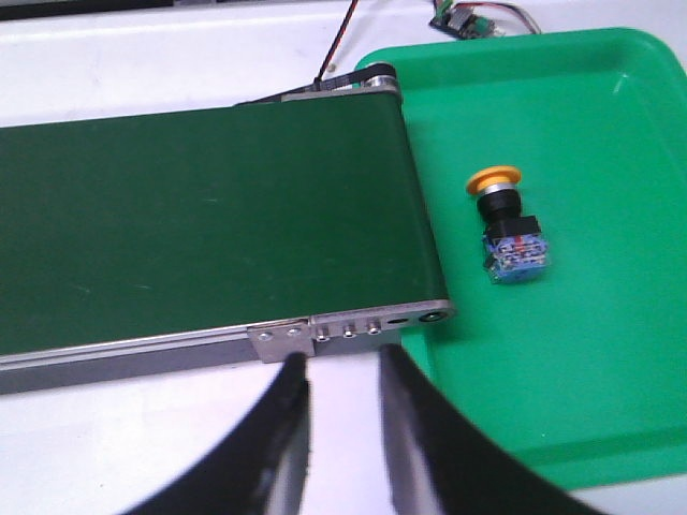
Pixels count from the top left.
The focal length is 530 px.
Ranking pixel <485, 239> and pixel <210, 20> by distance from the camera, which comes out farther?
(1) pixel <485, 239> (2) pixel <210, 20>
2
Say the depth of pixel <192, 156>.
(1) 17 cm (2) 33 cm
2
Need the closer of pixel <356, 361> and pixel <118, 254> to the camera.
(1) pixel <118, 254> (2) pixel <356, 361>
1
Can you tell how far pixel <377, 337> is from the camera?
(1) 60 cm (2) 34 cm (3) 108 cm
2
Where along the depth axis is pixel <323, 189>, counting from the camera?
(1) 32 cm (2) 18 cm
1
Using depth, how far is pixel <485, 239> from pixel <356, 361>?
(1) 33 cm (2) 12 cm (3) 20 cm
2
